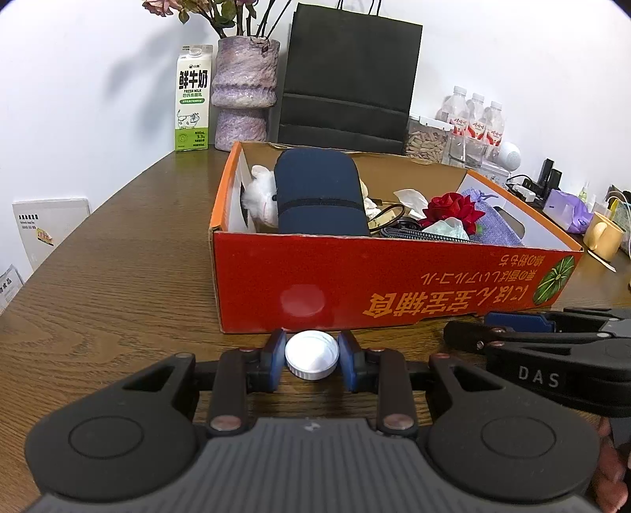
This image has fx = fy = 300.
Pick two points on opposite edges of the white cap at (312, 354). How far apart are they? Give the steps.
True size ≈ 2.8 cm
Edges: (312, 330), (312, 381)
Apparent size = 381 − 330 = 51 px
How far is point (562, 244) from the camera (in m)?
0.23
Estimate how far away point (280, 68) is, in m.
0.52
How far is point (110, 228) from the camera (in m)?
0.26
